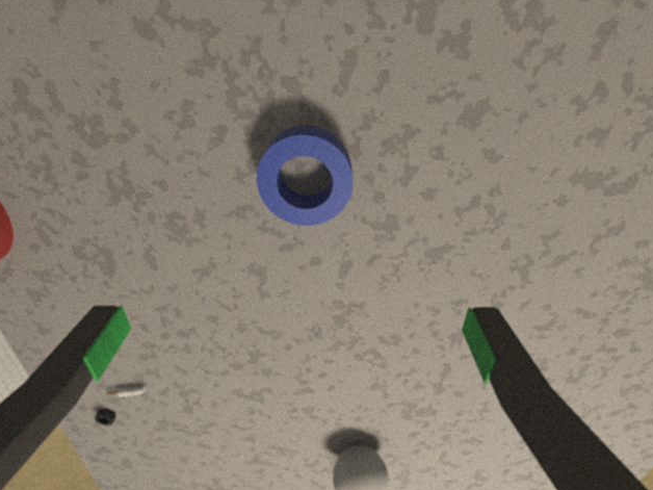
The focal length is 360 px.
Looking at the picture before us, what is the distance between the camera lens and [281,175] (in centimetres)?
21.9

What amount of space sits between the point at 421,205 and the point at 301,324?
0.440 ft

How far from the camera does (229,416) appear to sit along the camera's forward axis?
0.362 metres

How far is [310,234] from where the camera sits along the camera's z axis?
0.797 ft

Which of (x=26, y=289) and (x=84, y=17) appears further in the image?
(x=26, y=289)

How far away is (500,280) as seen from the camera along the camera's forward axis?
261 millimetres

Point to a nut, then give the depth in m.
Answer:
(105, 416), 0.351 m

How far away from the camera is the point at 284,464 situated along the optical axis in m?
0.411

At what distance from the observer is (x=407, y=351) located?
304 millimetres

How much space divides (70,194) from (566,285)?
346 millimetres

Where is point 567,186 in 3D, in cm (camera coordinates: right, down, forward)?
(14.7, -3.6, 22.0)

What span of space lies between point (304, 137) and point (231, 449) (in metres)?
0.363

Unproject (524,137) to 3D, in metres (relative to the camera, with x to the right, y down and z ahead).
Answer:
(0.113, -0.061, 0.205)

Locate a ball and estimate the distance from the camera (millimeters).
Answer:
[360,472], 344 millimeters

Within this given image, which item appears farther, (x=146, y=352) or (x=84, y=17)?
(x=146, y=352)

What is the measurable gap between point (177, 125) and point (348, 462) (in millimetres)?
336

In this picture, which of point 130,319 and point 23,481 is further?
point 23,481

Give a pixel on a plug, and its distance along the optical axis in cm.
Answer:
(128,391), 33.1 cm

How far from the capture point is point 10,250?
0.837 feet

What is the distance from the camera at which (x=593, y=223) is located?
0.234m
